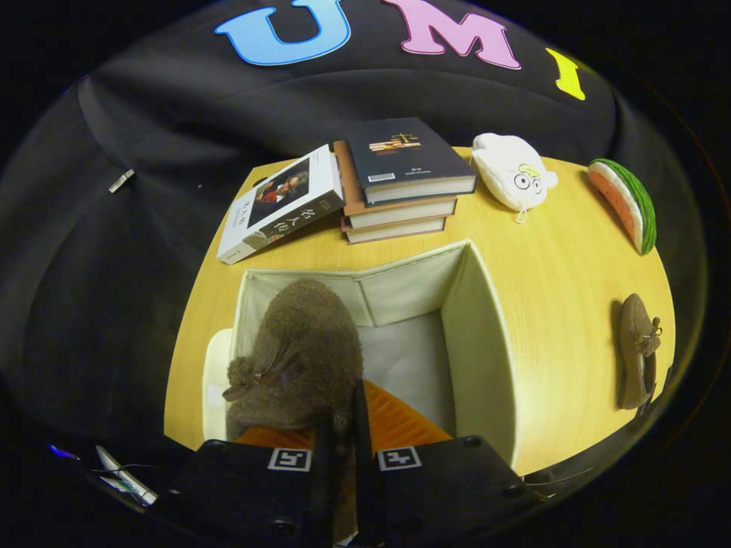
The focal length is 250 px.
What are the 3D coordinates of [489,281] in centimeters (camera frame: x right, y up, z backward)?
(9.0, -0.5, -16.5)

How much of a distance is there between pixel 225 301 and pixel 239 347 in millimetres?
283

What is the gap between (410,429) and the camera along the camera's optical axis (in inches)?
3.34

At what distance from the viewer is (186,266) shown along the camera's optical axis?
74.6cm

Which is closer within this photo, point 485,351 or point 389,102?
point 485,351

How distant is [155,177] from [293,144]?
48.0 cm

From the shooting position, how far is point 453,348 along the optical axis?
0.267m

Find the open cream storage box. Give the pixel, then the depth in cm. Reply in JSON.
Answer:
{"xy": [479, 342], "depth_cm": 18.8}

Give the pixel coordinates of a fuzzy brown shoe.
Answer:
(300, 358)

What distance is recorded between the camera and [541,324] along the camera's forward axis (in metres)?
0.293

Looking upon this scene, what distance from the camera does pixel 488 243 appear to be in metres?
0.380

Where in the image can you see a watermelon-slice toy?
[626,202]

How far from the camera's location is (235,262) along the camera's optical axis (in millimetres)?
447

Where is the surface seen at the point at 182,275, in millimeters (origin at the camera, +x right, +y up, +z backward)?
(-652, -1, -723)

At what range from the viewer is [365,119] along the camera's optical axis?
53.9 centimetres

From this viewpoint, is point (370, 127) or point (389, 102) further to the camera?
point (389, 102)

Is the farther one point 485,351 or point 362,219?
point 362,219

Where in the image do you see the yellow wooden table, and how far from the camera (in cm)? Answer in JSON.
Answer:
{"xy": [558, 266], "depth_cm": 33.7}

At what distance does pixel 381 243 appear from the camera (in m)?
0.405

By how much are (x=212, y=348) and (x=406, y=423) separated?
0.401 m

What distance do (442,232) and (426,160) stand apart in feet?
0.456

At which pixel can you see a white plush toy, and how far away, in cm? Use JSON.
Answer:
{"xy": [512, 179], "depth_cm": 35.3}
